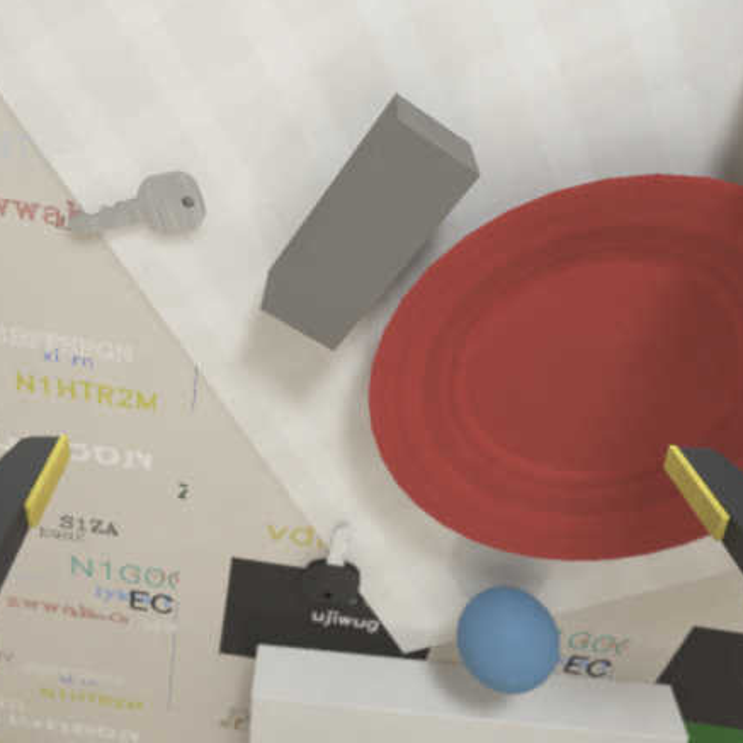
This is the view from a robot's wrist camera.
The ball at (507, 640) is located 23.3cm from the end effector's fingertips.
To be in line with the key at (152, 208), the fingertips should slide 6.0cm left.
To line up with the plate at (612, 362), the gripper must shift right.
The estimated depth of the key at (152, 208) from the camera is 25.3cm.
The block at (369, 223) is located 11.9cm from the end effector's fingertips.
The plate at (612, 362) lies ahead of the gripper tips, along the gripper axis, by 14.3cm.
